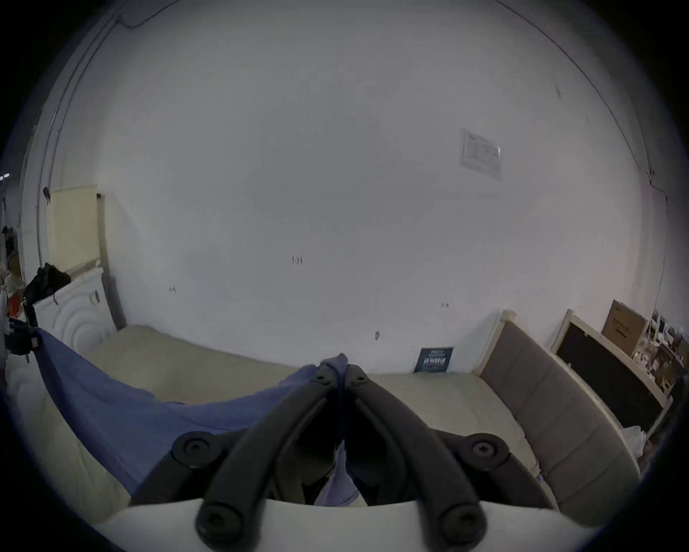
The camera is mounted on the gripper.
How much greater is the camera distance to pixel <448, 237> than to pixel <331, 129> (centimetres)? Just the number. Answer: 11.5
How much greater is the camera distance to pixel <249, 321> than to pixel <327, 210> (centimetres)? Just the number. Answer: 12.3
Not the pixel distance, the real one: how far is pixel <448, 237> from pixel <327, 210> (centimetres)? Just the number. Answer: 45.8
